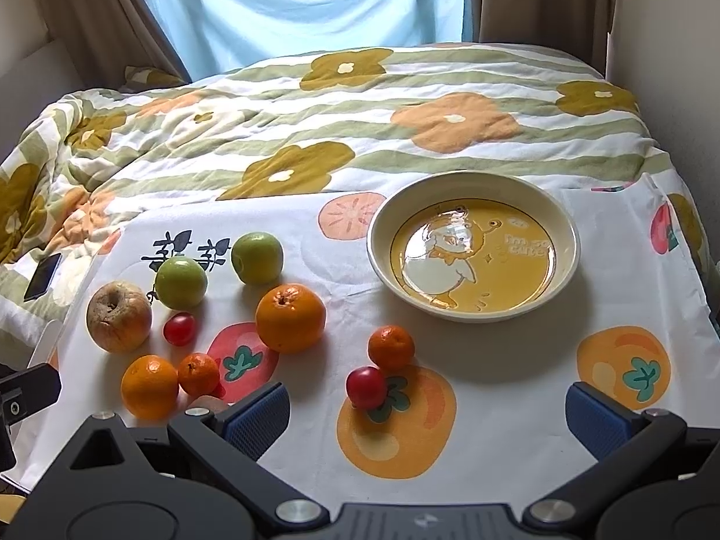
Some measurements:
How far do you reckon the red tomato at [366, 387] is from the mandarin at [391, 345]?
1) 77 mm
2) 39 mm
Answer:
2
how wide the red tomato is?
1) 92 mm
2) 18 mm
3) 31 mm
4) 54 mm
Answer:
3
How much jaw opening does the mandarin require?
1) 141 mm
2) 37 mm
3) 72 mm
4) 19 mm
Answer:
2
